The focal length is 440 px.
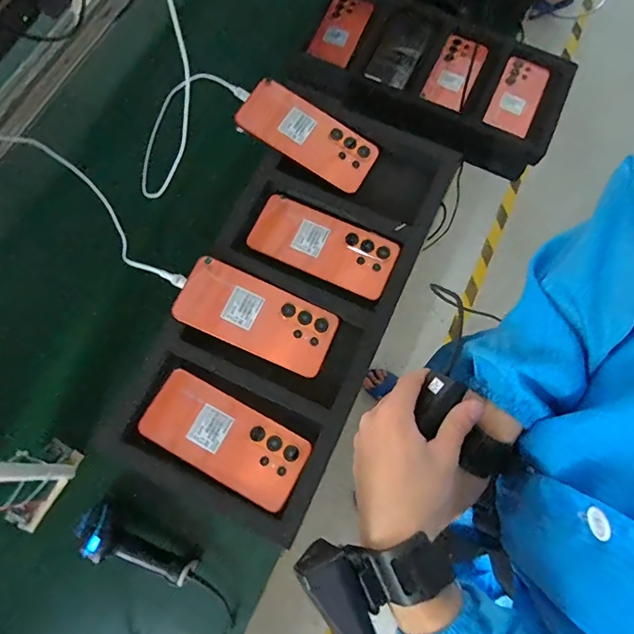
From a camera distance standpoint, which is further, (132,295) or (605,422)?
(132,295)

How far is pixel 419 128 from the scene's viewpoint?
2.718ft

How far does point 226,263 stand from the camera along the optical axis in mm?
502

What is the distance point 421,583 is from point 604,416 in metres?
0.167

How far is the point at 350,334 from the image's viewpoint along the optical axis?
19.56 inches

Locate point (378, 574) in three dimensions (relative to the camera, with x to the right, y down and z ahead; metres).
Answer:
(0.041, 0.169, 0.289)

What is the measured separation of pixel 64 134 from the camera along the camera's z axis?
0.535 meters

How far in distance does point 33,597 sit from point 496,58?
116.9cm

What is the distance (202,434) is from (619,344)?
1.244 feet

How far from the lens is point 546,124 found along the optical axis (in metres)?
0.813

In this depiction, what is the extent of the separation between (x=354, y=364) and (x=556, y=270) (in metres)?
0.228

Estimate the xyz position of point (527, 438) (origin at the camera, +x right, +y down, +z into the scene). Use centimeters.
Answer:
(17.1, 9.9, 35.7)

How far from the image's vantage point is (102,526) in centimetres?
58.7

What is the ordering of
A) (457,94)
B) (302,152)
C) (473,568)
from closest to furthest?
1. (473,568)
2. (302,152)
3. (457,94)

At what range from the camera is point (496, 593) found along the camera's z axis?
0.455 m

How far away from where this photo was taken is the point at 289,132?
0.541 m

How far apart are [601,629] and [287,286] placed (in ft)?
1.267

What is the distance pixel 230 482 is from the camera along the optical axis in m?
0.447

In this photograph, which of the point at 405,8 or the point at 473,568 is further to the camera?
the point at 405,8

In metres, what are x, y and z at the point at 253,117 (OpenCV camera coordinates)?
(-0.078, -0.243, 0.535)

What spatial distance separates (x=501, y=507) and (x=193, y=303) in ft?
1.192

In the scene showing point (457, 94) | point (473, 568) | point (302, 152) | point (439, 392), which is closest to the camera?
point (439, 392)

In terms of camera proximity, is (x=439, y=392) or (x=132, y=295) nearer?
(x=439, y=392)
